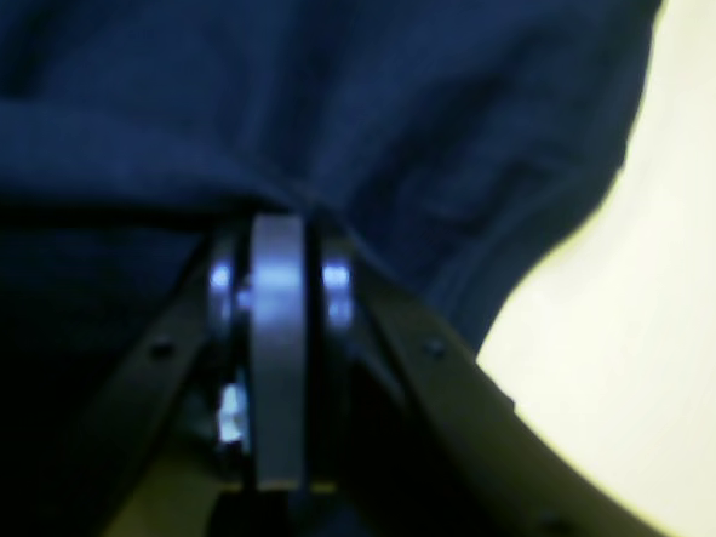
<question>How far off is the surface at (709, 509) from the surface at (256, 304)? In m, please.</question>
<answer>0.288 meters</answer>
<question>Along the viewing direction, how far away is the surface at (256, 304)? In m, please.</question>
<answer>0.093 meters</answer>
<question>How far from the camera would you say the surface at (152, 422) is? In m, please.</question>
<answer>0.067 meters</answer>
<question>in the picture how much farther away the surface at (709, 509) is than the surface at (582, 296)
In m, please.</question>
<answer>0.045 meters</answer>
